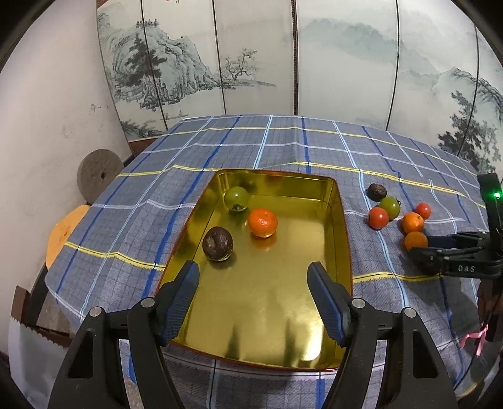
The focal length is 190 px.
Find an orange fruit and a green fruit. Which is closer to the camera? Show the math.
Orange fruit: at (262, 222), depth ≈ 23.5 cm
Green fruit: at (236, 198), depth ≈ 26.5 cm
Compare the depths: 23.5 < 26.5
Closer to the camera: orange fruit
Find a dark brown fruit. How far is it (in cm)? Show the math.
Pixel: (217, 242)
Endpoints: (217, 226), (217, 261)
Span in pixels = 261 - 226 = 35 px
Physical span ≈ 4.1 cm
Depth = focal length · physical span / span in pixels = 190 · 4.1 / 35 = 22.3 cm
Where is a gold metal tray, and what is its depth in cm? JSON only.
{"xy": [252, 311], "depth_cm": 18.6}
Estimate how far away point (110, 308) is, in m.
0.178
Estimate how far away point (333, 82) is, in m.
0.689
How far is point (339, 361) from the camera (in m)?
0.128
